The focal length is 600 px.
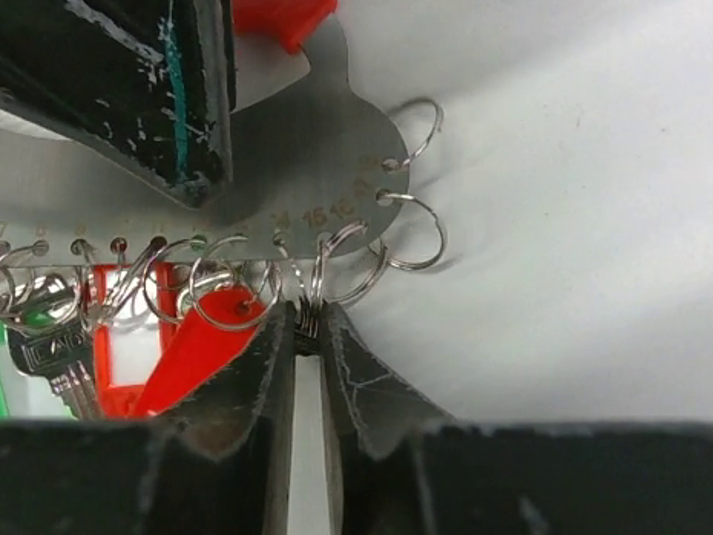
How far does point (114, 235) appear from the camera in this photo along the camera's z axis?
0.15 meters

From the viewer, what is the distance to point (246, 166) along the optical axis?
15.1 cm

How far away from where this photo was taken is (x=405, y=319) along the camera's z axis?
15.4cm

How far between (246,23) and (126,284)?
0.247 feet

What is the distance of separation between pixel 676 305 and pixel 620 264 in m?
0.02

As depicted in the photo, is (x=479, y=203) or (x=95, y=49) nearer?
(x=95, y=49)

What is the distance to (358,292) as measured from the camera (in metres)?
0.15

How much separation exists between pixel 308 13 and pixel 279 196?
50 mm

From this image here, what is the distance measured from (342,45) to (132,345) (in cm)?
9.5

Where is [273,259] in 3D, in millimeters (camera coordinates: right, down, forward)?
(-21, -2, 147)

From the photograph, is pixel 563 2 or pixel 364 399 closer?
pixel 364 399

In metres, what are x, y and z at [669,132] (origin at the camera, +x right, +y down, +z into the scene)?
(0.080, -0.035, 0.157)

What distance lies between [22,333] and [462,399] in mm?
111

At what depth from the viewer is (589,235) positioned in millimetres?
155

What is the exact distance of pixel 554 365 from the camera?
153 millimetres

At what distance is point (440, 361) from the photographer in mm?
153

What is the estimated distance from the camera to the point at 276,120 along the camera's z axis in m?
0.15

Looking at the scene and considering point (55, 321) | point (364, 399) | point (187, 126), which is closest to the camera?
point (364, 399)

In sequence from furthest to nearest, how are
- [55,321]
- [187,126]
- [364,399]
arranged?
[55,321], [187,126], [364,399]

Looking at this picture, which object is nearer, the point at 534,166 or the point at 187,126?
the point at 187,126

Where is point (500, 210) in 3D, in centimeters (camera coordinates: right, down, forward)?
(3.7, -1.5, 15.6)

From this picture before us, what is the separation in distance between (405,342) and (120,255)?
0.246ft

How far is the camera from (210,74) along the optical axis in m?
0.11
